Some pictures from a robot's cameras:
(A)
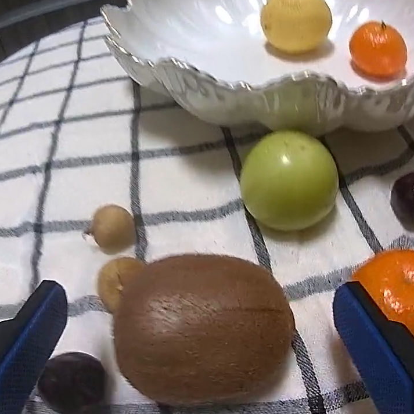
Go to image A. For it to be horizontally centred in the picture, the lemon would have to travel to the left.
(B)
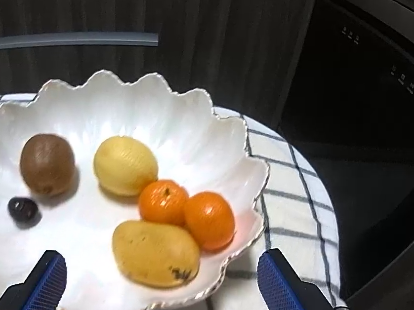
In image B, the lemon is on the left.
